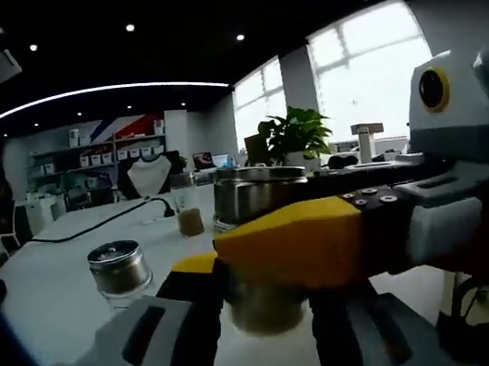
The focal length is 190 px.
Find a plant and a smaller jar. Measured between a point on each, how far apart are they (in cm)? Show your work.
Plant: at (299, 132), depth ~ 92.6 cm
Smaller jar: at (183, 187), depth ~ 33.6 cm
Difference in the image plane ~ 37.4 cm
Depth difference = 92.6 - 33.6 = 59.0 cm
Distance = sqrt(difference in the image plane**2 + depth difference**2) = sqrt(37.4**2 + 59.0**2) = 69.9 cm
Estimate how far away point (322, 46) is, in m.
2.38
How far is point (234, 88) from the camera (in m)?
4.31
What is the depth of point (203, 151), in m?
5.25
